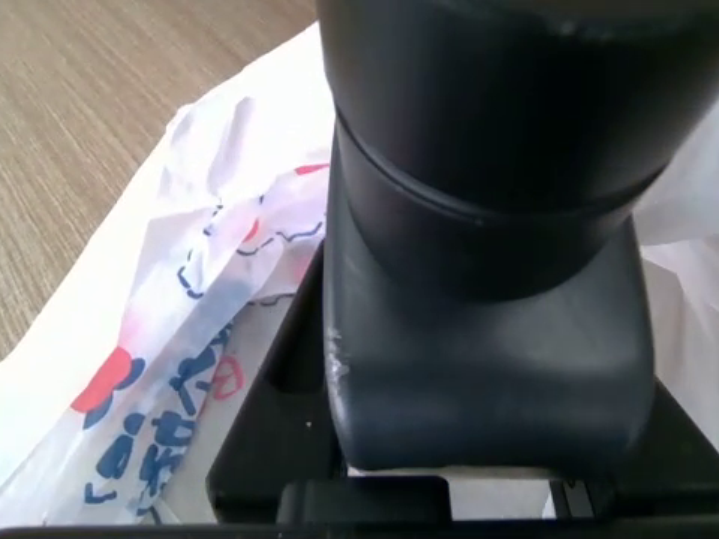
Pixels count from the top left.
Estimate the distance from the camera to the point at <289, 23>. Looks like 11.7 inches.
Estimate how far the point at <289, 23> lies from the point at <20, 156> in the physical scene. approx 6.7 inches
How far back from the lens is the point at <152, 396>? 7.8 inches, roughly.
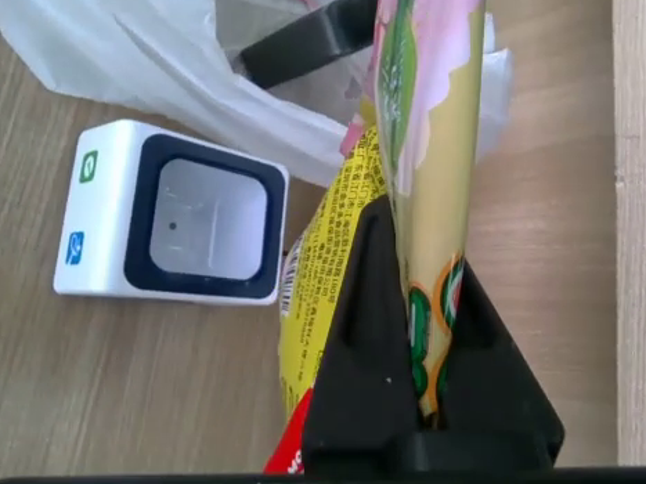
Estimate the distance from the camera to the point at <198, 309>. Looks like 12.9 inches.
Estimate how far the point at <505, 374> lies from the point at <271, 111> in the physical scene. approx 9.9 inches
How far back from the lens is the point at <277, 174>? 11.8 inches, roughly.
